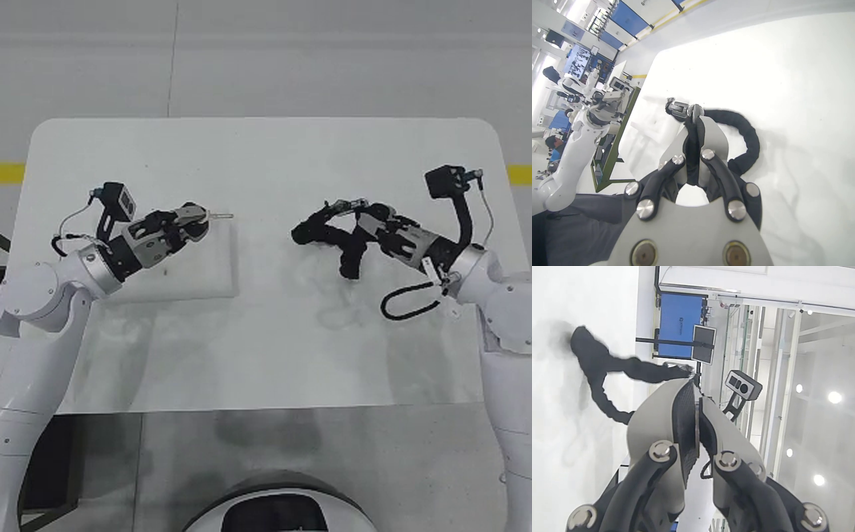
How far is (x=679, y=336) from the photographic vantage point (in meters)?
4.267

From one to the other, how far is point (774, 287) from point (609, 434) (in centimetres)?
420.7

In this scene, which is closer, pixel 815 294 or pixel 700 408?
pixel 700 408

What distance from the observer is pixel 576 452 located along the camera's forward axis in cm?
37.2

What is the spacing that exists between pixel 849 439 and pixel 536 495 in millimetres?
4945

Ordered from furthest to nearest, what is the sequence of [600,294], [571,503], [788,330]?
1. [788,330]
2. [600,294]
3. [571,503]

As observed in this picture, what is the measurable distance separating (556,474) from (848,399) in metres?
4.905

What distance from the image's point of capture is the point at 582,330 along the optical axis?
0.321 metres

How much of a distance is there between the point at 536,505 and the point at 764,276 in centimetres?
446.6

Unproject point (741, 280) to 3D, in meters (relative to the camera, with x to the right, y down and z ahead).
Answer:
(0.838, -2.047, 3.940)

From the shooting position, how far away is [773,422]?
17.713 feet

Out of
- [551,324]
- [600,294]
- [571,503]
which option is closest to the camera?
[551,324]

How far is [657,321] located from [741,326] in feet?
6.905

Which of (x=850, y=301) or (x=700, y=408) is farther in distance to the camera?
(x=850, y=301)

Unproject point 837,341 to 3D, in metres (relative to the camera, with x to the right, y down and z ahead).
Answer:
(2.720, -1.096, 4.297)

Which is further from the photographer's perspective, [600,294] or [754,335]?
[754,335]

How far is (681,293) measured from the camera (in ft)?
13.648

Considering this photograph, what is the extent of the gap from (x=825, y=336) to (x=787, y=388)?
4.156 ft

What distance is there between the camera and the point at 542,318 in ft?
0.845

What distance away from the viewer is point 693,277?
399.7cm

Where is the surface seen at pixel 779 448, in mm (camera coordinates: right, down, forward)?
(1989, 1154, 5350)

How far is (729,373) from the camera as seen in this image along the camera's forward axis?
1.482ft

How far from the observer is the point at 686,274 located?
399.8 centimetres
